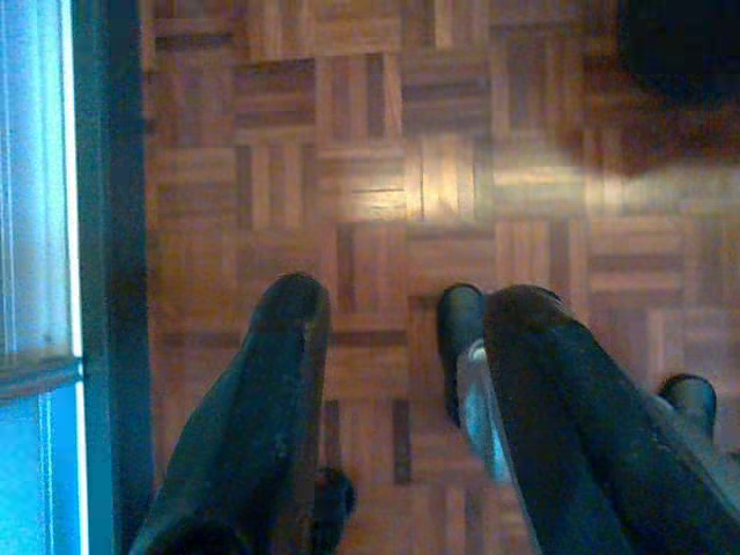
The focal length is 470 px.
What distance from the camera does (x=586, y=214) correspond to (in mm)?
639

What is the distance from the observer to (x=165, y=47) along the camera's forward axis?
0.677 metres

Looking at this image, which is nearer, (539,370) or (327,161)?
(539,370)

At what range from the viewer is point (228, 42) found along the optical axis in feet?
2.214

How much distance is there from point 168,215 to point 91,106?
0.176 metres

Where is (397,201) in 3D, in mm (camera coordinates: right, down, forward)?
(38, -104, 661)

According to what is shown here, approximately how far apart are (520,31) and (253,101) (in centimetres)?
38.9

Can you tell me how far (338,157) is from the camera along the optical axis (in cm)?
66.7

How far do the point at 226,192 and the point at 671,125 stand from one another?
62.8 centimetres

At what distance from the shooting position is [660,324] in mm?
632

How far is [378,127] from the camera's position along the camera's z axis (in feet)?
2.169

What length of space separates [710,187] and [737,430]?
331 mm

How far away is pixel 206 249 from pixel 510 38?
0.524m

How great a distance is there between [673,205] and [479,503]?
0.492 meters

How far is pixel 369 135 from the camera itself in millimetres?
662

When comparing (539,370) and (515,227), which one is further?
(515,227)

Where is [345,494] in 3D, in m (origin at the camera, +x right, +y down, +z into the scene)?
(-0.035, 0.305, 0.648)

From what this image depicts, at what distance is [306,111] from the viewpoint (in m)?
0.670

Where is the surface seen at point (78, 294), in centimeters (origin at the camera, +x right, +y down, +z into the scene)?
(-40.0, 2.6, 63.8)

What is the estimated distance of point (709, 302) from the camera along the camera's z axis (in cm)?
62.9
